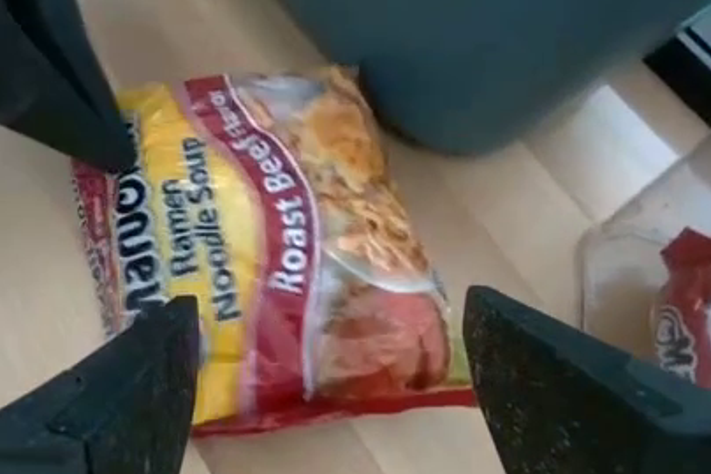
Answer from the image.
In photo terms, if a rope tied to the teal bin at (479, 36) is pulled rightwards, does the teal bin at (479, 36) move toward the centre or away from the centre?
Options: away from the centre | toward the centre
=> away from the centre
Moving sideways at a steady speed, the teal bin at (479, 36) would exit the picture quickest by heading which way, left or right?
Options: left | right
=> right
